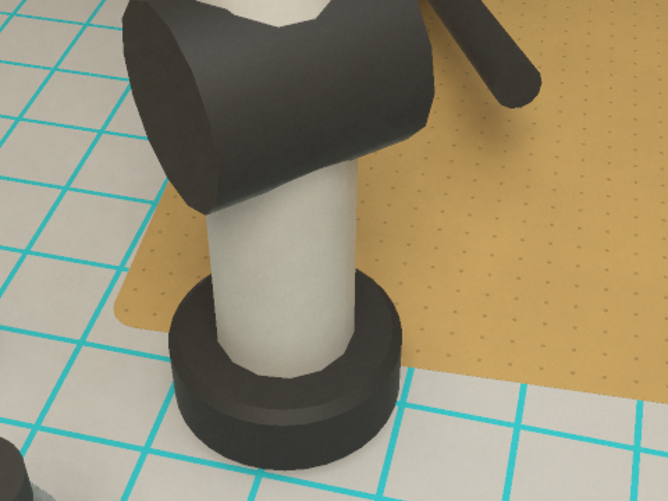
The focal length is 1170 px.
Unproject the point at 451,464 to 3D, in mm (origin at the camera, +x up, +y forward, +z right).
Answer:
(-81, 445, 44)

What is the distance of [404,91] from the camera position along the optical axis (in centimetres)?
35.4

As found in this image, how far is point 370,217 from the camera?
0.55 meters

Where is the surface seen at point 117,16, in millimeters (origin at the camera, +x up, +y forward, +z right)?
(135, 671, -125)

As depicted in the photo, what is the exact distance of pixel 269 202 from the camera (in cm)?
37.2

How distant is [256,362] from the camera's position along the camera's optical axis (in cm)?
42.6

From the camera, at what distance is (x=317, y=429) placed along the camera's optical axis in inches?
16.68

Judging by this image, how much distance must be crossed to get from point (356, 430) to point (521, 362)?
0.278ft

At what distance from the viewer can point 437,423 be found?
1.507ft

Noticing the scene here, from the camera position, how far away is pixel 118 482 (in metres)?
0.44

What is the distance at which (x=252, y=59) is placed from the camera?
0.33 meters

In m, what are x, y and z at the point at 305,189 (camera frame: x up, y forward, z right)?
(0.019, 0.370, -0.009)

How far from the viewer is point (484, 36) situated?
0.53 metres
